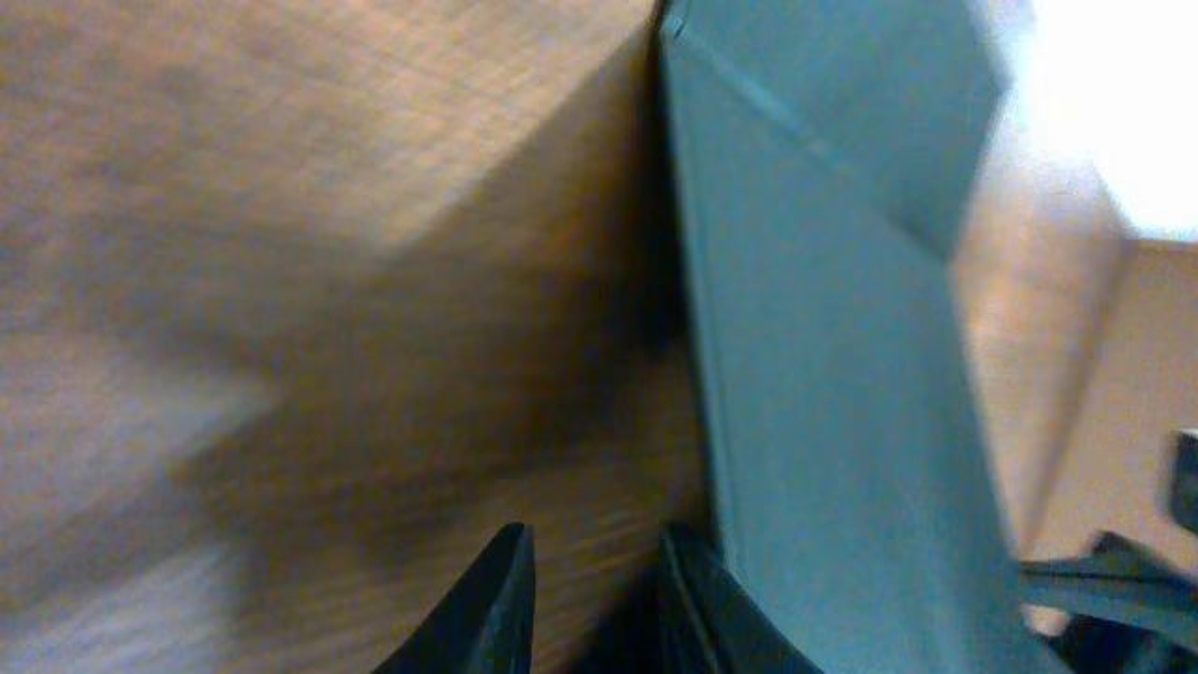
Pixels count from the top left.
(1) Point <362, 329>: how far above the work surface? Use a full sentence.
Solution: Relative to the work surface, the height of point <362, 329> is 0.000 meters.
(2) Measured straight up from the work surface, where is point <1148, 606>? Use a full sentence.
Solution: Measured up from the work surface, point <1148, 606> is at 0.093 meters.
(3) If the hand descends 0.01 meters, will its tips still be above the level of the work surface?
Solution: Yes
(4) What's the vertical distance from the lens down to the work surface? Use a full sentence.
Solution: The camera is 0.085 meters above the work surface.
